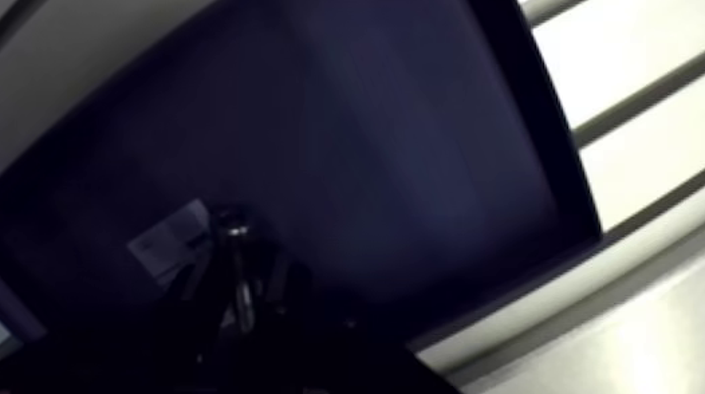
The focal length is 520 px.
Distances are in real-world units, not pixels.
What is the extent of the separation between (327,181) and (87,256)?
97mm

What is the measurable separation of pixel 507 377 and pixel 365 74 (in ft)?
0.48

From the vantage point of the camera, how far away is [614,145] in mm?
179

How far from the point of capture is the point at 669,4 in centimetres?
15.4

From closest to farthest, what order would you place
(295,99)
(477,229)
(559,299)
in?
1. (295,99)
2. (477,229)
3. (559,299)

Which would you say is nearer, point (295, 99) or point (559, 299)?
point (295, 99)

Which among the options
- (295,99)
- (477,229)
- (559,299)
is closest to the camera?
(295,99)

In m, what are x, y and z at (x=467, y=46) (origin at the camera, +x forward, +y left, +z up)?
(0.154, -0.036, 0.047)

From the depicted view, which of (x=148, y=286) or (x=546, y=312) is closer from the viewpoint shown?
(x=148, y=286)

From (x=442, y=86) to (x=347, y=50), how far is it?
3.2 centimetres

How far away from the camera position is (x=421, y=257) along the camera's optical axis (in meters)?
0.19

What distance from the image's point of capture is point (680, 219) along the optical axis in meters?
0.20

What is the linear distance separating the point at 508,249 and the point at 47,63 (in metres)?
0.18

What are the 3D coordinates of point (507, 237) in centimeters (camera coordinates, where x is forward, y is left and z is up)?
(18.4, -5.7, -1.5)

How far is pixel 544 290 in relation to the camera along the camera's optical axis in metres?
0.21

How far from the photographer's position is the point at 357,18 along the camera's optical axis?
0.490 feet

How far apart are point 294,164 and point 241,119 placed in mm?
23

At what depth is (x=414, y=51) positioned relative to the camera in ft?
0.51

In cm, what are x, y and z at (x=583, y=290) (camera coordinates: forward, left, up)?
(20.9, -10.3, -4.0)

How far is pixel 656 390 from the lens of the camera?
0.749ft

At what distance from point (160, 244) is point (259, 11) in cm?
9.0

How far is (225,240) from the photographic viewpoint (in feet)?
0.54

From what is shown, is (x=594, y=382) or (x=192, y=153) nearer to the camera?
(x=192, y=153)
